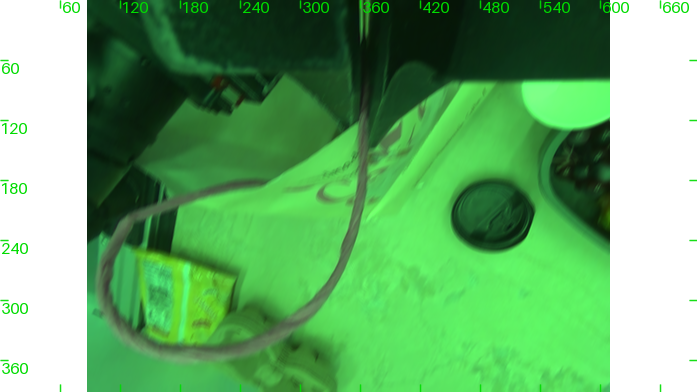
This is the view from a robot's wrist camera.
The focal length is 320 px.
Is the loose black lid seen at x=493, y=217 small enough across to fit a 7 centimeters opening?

nope

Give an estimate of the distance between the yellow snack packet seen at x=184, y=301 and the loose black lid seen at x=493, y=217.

50.0 centimeters

